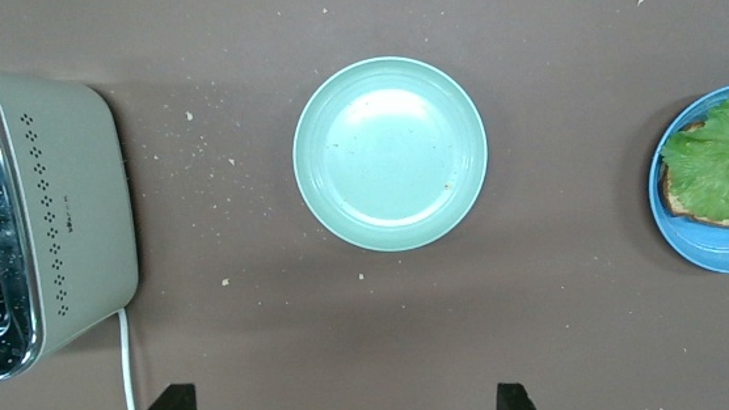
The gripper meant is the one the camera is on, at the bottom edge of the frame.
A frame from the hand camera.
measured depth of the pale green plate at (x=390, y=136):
52.9 cm
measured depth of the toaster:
39.5 cm
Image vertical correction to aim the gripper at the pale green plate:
up
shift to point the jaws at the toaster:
25.3 cm left and 1.0 cm up
